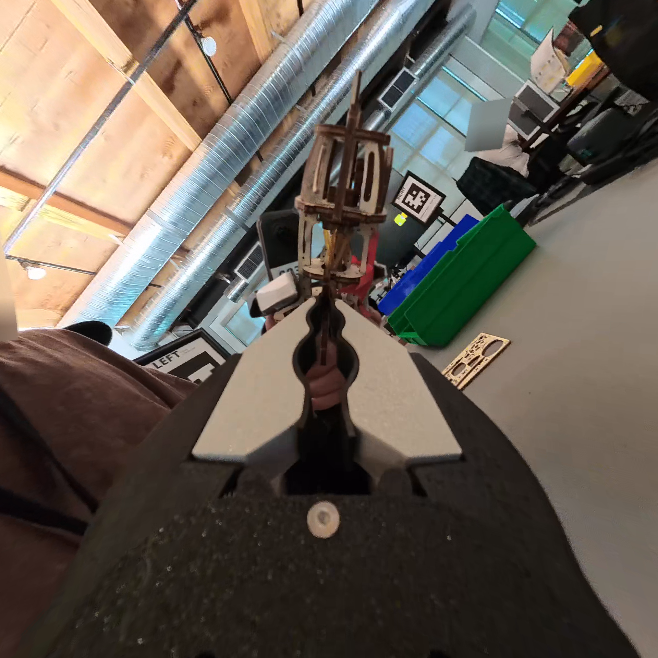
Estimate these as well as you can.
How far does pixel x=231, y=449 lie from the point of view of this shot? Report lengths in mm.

Approximately 65 mm.

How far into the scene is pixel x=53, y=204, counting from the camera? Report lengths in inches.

Looks like 87.8 in.

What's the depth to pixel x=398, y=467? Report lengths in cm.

Close to 6.4 cm.

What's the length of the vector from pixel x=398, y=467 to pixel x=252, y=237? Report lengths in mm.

About 5110 mm.

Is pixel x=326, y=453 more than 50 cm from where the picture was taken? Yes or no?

no

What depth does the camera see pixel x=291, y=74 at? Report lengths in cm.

Close to 270.0 cm.

